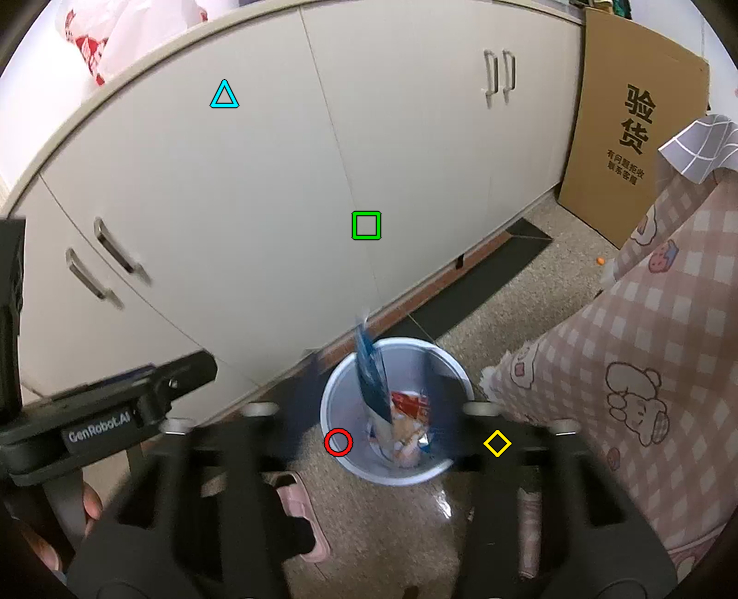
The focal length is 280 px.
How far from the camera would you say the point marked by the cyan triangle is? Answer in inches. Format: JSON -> {"answer_in": 9.6}
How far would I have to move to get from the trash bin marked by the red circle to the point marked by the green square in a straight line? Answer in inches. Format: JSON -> {"answer_in": 15.2}
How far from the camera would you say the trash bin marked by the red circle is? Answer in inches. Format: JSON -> {"answer_in": 16.2}
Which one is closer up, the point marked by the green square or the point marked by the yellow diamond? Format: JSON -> {"answer": "point marked by the yellow diamond"}
